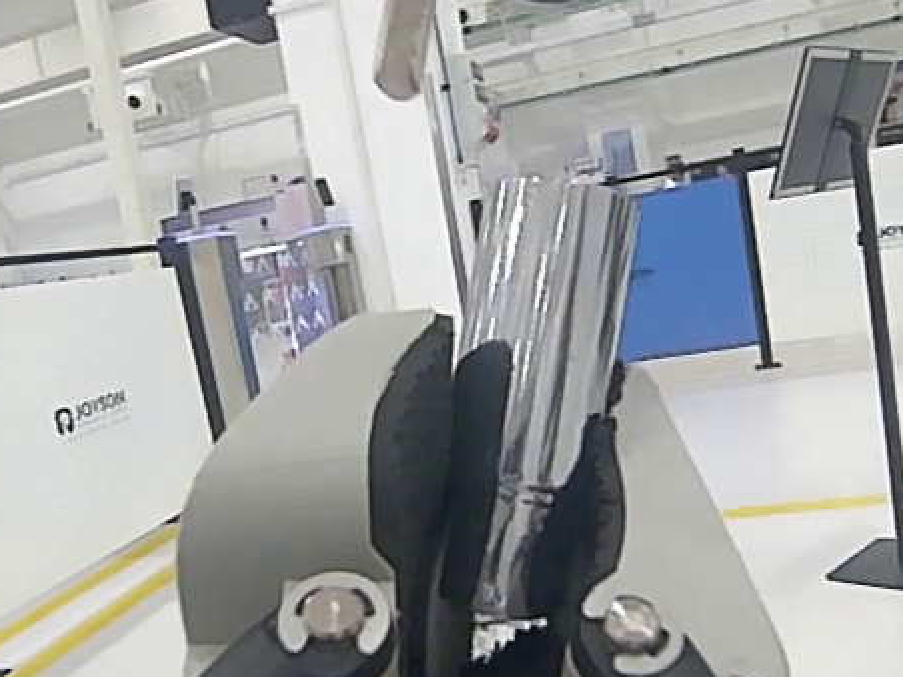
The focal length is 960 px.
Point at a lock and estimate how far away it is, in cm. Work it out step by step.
Location: (544, 396)
Edge pixels: (509, 624), (563, 178)
Size in pixels = √((563 − 509)² + (624 − 178)²) = 449 px
Actual size ≈ 5.3 cm
Distance = focal length × actual size ÷ size in pixels = 960 × 5.3 ÷ 449 = 11.3 cm
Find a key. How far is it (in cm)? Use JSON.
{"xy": [406, 16], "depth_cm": 13.7}
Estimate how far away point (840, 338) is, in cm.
484.8
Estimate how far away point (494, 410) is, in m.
0.113
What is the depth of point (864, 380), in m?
4.272
